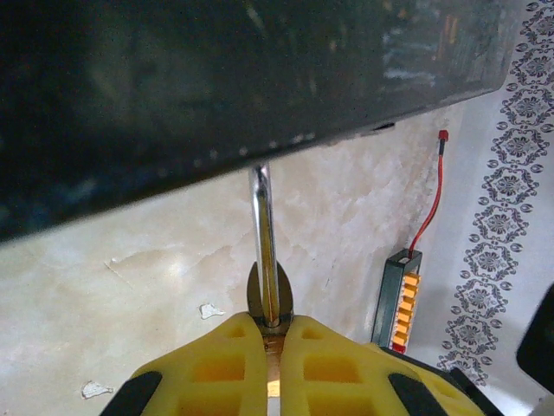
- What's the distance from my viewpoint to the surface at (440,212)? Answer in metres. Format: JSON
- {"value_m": 0.565}
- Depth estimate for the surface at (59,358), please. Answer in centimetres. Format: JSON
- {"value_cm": 10.4}
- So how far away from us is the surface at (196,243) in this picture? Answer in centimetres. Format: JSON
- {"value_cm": 13.9}
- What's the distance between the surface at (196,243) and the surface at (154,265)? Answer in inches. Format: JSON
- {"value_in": 0.8}
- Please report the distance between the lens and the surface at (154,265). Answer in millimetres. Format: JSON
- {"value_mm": 125}
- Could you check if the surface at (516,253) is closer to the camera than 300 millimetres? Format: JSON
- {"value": false}
